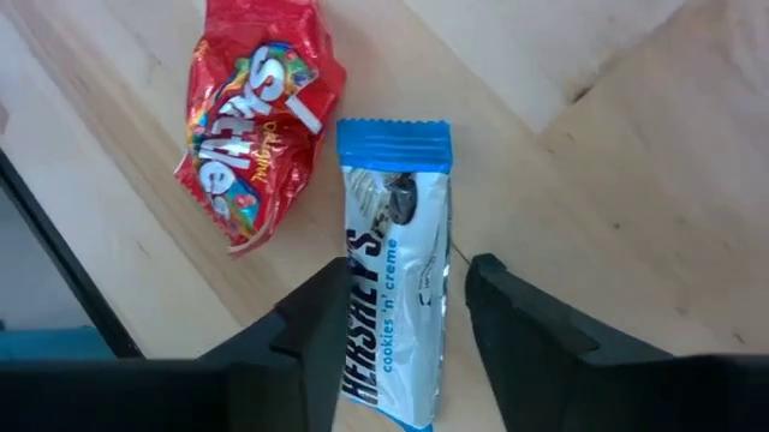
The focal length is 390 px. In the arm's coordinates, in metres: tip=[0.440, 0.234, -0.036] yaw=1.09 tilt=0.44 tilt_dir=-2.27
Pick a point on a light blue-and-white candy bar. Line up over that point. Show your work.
Light blue-and-white candy bar: pixel (391, 228)
Going straight down, the gripper lands at: (419, 279)
Error right in the image ≈ -0.003 m
Error up in the image ≈ 0.017 m
Image right, in the arm's axes = (cos(yaw), sin(yaw)) = (cos(1.09), sin(1.09)) = (0.462, 0.887)
Image up, in the arm's axes = (-sin(yaw), cos(yaw)) = (-0.887, 0.462)
Move = error right × image right + error up × image up = -0.003 × (0.462, 0.887) + 0.017 × (-0.887, 0.462) = (-0.016, 0.005) m
New position = tip + move = (0.440, 0.234) + (-0.016, 0.005) = (0.424, 0.239) m
Distance to move = √((-0.016)² + 0.005²) = 0.017 m
Lined up before the move (within 0.02 m)? 0.017 < 0.02, so yes
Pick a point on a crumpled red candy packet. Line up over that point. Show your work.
Crumpled red candy packet: pixel (251, 120)
Going straight down, the gripper lands at: (419, 279)
Error right in the image ≈ -0.038 m
Error up in the image ≈ 0.043 m
Image right, in the arm's axes = (cos(yaw), sin(yaw)) = (cos(1.09), sin(1.09)) = (0.462, 0.887)
Image up, in the arm's axes = (-sin(yaw), cos(yaw)) = (-0.887, 0.462)
Move = error right × image right + error up × image up = -0.038 × (0.462, 0.887) + 0.043 × (-0.887, 0.462) = (-0.056, -0.014) m
New position = tip + move = (0.440, 0.234) + (-0.056, -0.014) = (0.384, 0.220) m
Distance to move = √((-0.056)² + (-0.014)²) = 0.058 m
Lined up before the move (within 0.02 m)? 0.058 ≥ 0.02, so no
